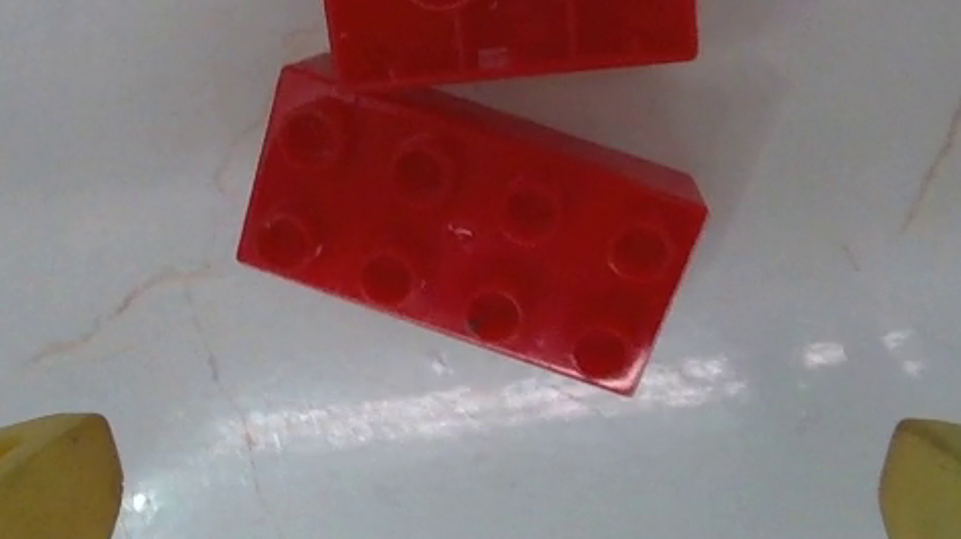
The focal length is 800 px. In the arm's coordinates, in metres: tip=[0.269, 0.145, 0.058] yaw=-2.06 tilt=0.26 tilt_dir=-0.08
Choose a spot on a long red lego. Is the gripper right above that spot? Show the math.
Long red lego: at (447, 213)
Spot straight below the gripper: (519, 365)
Offset right in the image ~ -0.010 m
Offset up in the image ~ 0.023 m
Image right, in the arm's axes = (cos(yaw), sin(yaw)) = (cos(-2.06), sin(-2.06)) = (-0.470, -0.883)
Image up, in the arm's axes = (-sin(yaw), cos(yaw)) = (0.883, -0.470)
Move = offset right * image right + offset up * image up = -0.010 * (-0.470, -0.883) + 0.023 * (0.883, -0.470) = (0.025, -0.002) m
New position = tip + move = (0.269, 0.145) + (0.025, -0.002) = (0.294, 0.143) m
Length of the move = sqrt(0.025**2 + (-0.002)**2) = 0.025 m
Lined up (within 0.02 m)? 0.025 >= 0.02, so no
